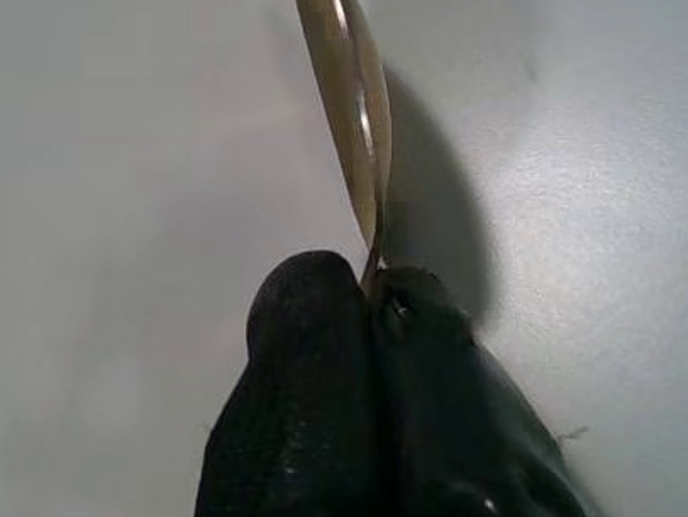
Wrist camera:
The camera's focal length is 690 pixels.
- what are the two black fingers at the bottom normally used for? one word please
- gripping
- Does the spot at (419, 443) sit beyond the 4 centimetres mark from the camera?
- yes
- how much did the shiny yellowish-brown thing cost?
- i can't tell what it cost from a photo.
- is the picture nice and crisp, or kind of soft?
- it's kind of soft and grainy, without much fine detail.
